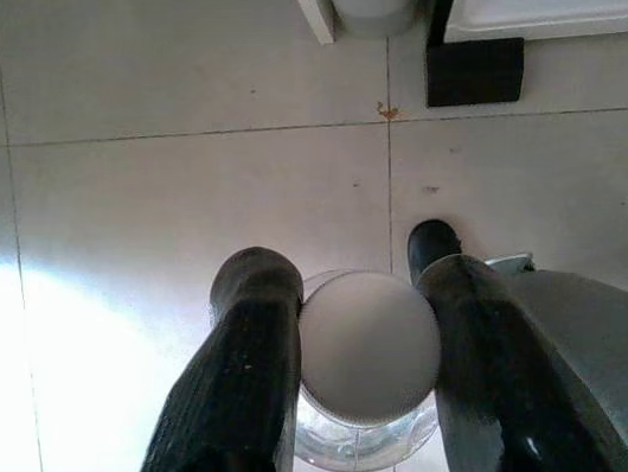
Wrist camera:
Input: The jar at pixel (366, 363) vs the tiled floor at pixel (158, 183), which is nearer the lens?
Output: The closer one is the jar.
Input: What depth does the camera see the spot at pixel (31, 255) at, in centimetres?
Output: Roughly 76.3 centimetres from the viewpoint.
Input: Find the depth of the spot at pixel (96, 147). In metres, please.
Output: I'd say 0.722 metres.
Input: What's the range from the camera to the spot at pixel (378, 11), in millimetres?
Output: 537 millimetres or so.
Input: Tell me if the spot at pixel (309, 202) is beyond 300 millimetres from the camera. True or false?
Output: true
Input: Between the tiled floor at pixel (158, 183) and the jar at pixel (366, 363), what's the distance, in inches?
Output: The distance is about 26.5 inches.
